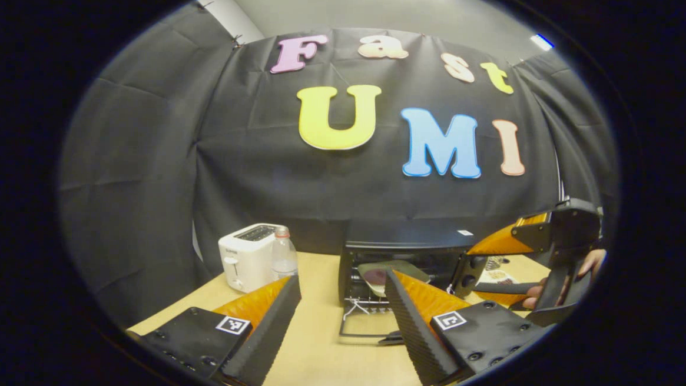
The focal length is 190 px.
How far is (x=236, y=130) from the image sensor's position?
715mm

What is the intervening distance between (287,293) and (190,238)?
2.723 ft

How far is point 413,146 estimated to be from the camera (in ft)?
2.25

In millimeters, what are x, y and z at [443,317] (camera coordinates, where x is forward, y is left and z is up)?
(62, -50, -69)

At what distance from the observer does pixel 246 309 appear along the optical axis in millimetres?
78

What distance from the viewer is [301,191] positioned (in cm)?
72.2

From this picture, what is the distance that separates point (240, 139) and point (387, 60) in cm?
81.8

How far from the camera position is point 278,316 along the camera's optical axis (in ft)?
0.27

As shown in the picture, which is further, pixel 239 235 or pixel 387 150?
pixel 387 150

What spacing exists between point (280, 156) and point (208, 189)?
397 mm

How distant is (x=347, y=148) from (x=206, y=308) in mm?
744

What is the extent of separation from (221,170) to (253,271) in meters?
0.58

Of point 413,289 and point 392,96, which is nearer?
point 413,289

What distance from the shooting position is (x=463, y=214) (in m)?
0.67

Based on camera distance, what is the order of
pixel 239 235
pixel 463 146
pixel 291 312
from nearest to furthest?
pixel 291 312
pixel 239 235
pixel 463 146

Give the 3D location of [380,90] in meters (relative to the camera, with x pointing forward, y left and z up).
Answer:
(0.689, -0.164, 0.497)

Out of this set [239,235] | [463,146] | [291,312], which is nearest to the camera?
[291,312]

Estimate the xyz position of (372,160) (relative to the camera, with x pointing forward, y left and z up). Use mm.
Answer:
(700, -113, 138)

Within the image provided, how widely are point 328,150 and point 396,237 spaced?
1.512 feet

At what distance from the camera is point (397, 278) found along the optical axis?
0.13m

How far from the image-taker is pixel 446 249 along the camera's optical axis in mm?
337

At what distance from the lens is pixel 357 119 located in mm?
695

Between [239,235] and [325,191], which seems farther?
[325,191]
